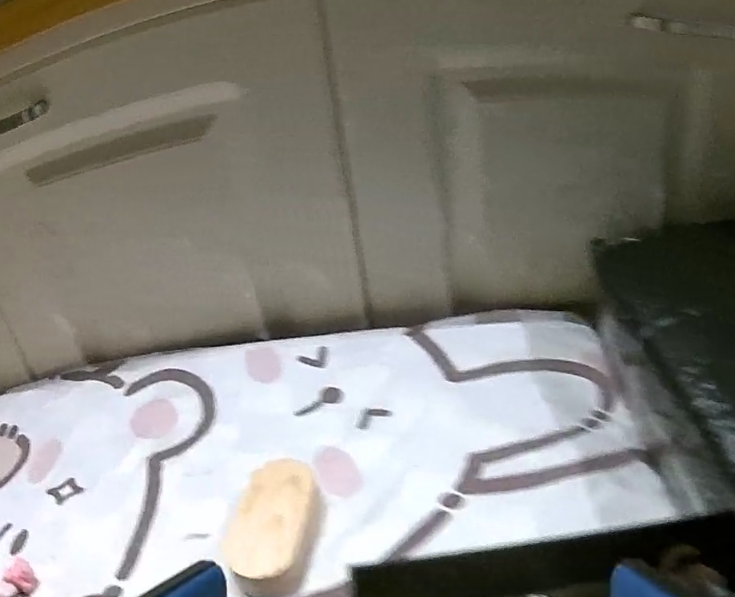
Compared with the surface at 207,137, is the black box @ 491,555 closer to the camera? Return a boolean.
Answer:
true
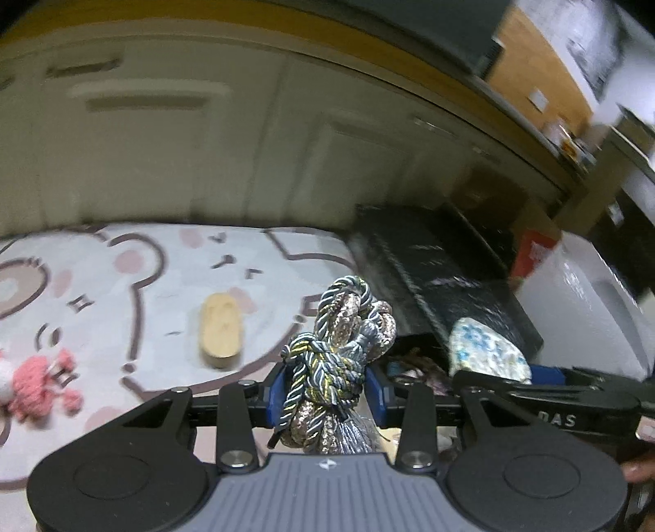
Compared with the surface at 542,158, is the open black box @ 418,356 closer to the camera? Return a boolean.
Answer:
true
